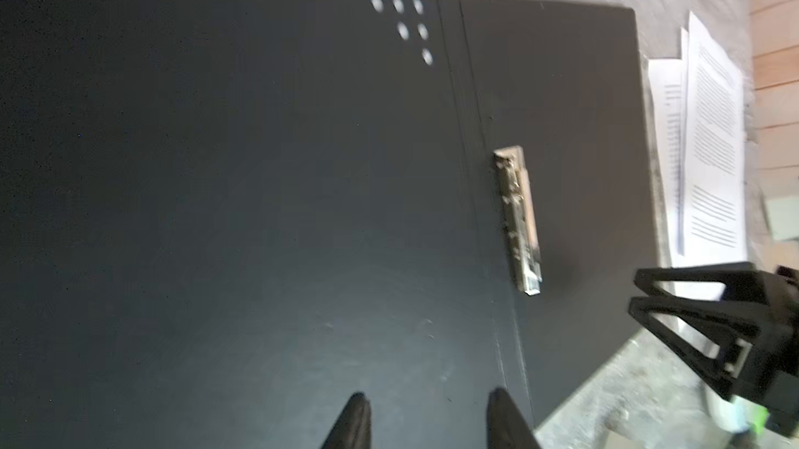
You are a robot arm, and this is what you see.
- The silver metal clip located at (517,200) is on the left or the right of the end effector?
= right
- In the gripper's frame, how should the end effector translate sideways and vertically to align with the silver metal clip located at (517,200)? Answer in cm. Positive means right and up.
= (6.8, -3.3)
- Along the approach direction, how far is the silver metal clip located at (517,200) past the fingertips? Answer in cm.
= 17.8
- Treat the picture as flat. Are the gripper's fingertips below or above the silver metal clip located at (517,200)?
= below
